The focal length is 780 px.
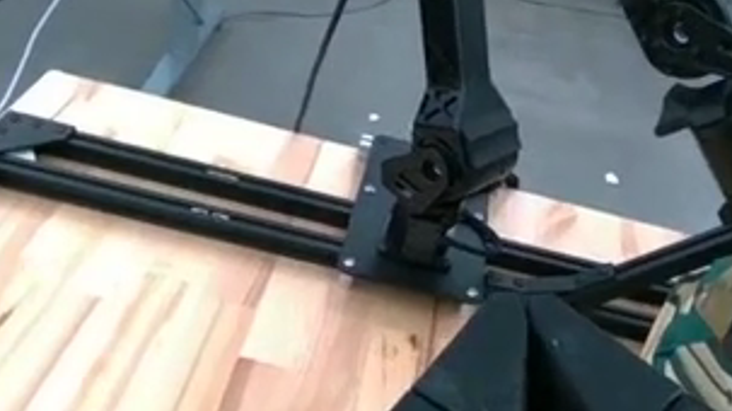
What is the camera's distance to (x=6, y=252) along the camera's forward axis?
24.96 inches

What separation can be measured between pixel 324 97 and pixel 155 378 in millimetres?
2019

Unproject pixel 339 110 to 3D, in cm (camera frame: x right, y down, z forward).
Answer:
(-7.7, -30.2, 249.6)

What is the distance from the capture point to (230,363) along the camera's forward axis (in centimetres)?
58.7

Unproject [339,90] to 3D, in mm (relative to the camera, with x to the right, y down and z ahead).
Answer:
(-80, -376, 2588)

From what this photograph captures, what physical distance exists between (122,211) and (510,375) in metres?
0.65

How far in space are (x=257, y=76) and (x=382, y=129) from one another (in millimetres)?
445

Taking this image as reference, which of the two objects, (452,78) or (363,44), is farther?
(363,44)

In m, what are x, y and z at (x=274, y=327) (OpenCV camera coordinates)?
(-0.069, 0.095, 0.622)

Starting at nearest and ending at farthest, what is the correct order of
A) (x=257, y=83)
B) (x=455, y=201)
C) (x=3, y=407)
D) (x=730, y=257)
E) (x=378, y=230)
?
(x=3, y=407) → (x=730, y=257) → (x=455, y=201) → (x=378, y=230) → (x=257, y=83)

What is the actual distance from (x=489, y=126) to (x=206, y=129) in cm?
32.6

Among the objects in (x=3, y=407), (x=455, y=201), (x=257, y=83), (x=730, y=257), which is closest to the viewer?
(x=3, y=407)

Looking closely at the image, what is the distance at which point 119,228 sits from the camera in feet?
2.22

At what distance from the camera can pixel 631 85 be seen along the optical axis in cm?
312.8

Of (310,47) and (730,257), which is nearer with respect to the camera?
(730,257)

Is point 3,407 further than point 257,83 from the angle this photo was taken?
No

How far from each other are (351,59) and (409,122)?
15.55 inches

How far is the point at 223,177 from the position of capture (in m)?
0.73

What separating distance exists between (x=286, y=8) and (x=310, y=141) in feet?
7.43

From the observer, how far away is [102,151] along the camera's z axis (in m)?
0.73

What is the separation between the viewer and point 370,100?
2.57m

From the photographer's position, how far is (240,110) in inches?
94.15

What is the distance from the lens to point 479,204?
2.477ft
